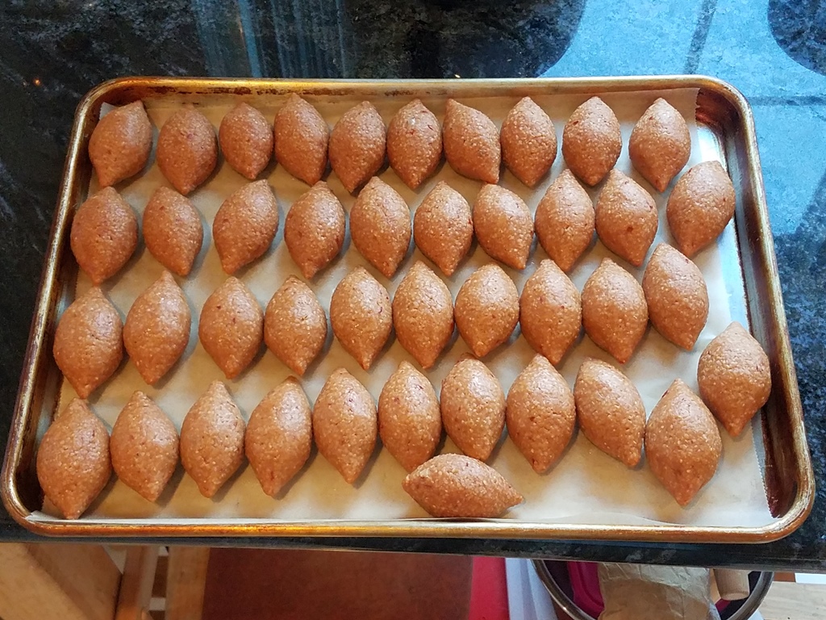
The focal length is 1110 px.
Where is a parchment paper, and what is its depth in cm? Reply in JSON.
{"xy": [381, 481], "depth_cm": 62.6}
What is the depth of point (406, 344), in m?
0.658
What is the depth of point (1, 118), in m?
0.778
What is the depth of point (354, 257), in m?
0.702
